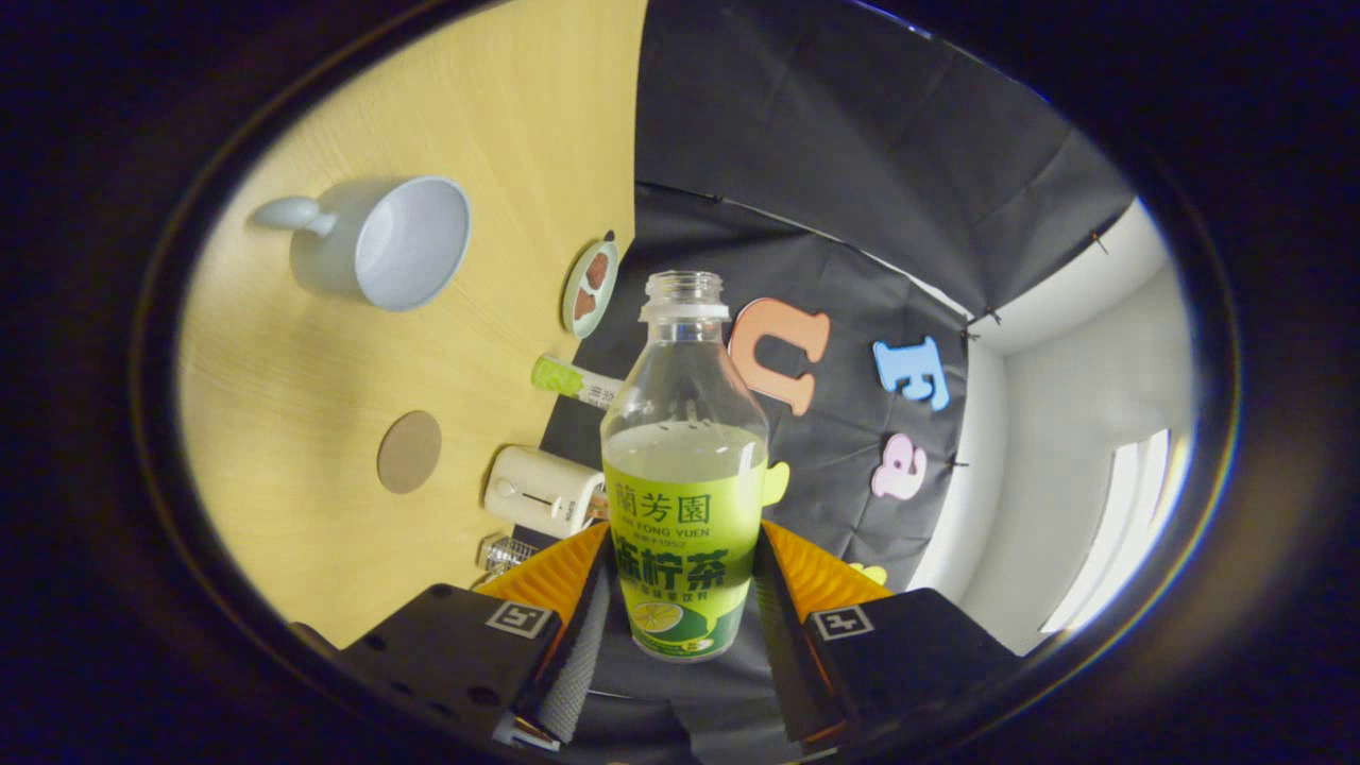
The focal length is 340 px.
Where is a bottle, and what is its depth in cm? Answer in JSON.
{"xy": [682, 428], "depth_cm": 11.5}
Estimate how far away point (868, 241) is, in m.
0.88
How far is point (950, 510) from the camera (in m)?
1.05
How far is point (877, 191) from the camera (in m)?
0.69
